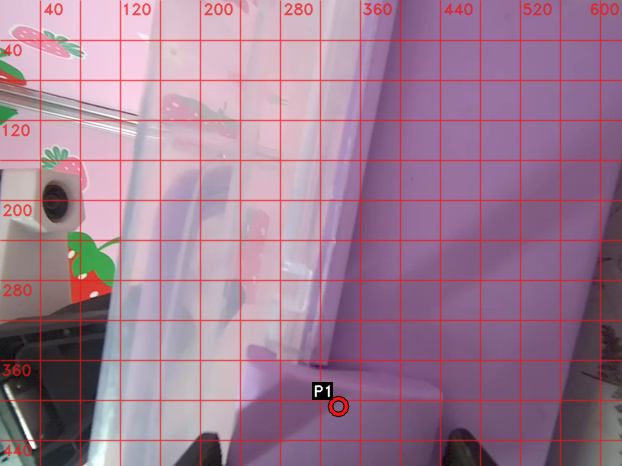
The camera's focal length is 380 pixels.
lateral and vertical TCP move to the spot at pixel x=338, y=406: Right: 0 cm / up: 2 cm
